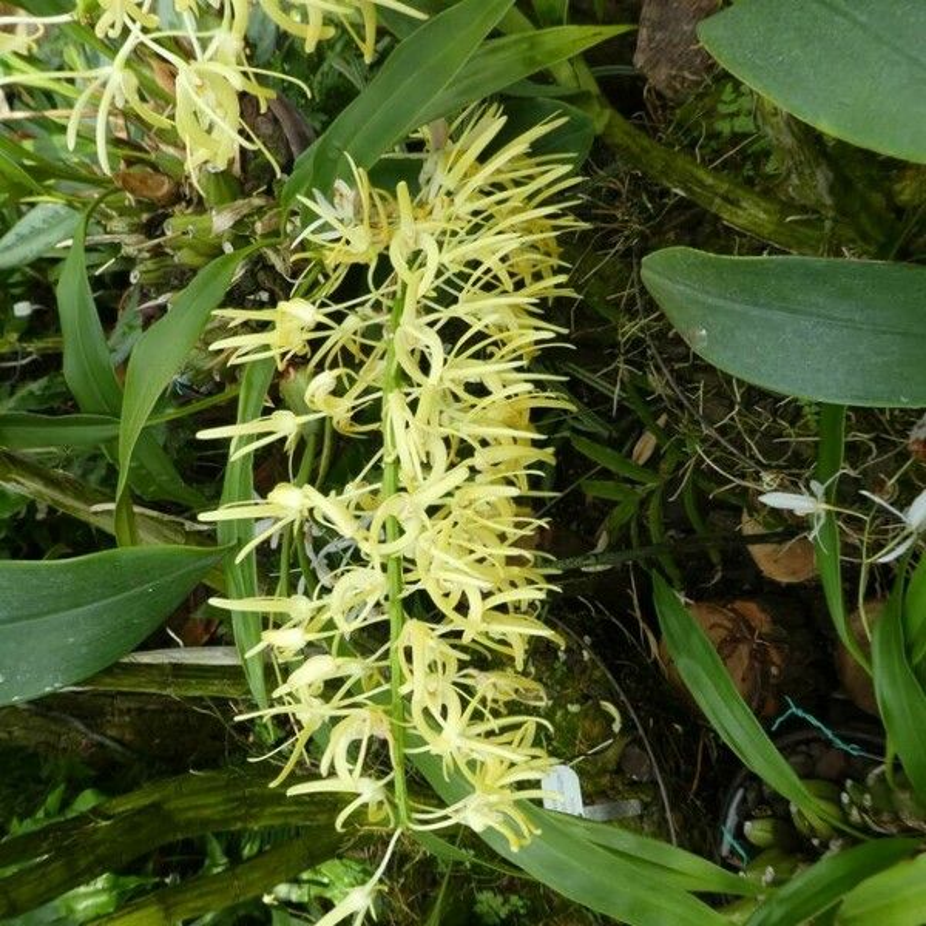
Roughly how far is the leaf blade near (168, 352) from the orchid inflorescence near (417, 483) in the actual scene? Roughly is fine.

~11 cm

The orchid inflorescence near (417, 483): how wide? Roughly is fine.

~12 cm

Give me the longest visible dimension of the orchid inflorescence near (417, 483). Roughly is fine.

~27 cm

